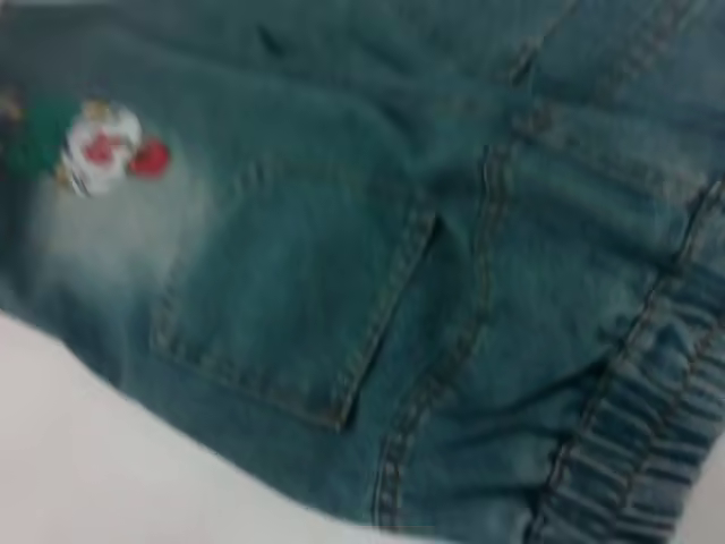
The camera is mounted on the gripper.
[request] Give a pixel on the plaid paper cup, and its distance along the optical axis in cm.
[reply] I don't see the plaid paper cup anywhere in the frame.
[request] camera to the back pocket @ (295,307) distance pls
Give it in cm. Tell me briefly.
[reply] That's 33.5 cm.
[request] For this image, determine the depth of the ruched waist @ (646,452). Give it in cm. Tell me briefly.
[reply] 25.2 cm or so.
